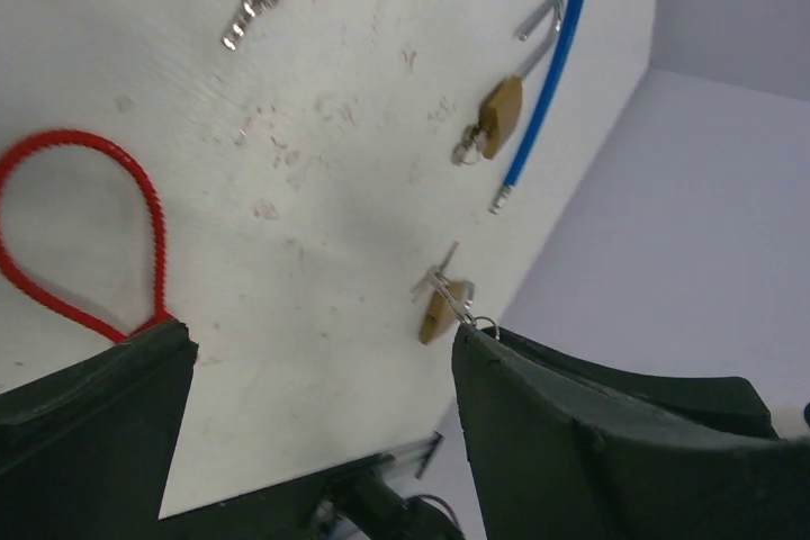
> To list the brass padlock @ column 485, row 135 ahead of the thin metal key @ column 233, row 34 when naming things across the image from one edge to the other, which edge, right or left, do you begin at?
right
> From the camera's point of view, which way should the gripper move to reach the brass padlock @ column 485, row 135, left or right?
right
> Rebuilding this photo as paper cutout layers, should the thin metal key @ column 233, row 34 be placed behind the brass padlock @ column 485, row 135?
no
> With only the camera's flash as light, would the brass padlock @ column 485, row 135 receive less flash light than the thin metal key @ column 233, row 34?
yes
